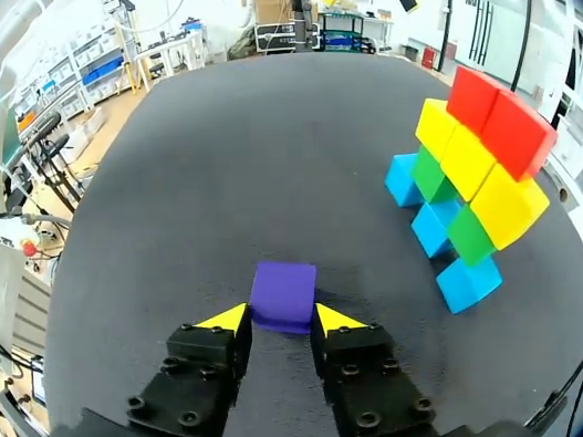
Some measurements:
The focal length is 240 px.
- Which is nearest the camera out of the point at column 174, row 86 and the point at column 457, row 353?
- the point at column 457, row 353
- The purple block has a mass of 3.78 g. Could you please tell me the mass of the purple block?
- 3.78 g
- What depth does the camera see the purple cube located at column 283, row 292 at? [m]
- approximately 0.100 m
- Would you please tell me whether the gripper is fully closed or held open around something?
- Held open around a block
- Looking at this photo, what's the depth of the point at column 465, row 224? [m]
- approximately 0.103 m
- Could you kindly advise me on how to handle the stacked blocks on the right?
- Please move slowly around the stack and avoid bumping it, so that the blocks don't topple.
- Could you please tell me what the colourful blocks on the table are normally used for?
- Stacking and building
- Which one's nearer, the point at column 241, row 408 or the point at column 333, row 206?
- the point at column 241, row 408
